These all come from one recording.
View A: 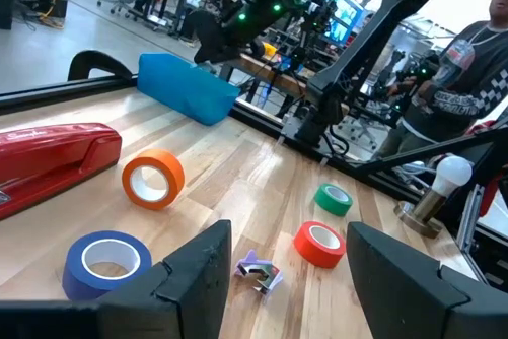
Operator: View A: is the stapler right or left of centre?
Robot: left
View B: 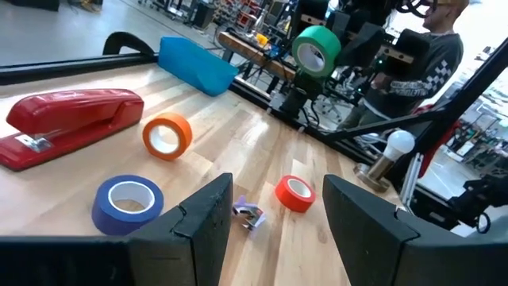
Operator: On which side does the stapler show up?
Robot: left
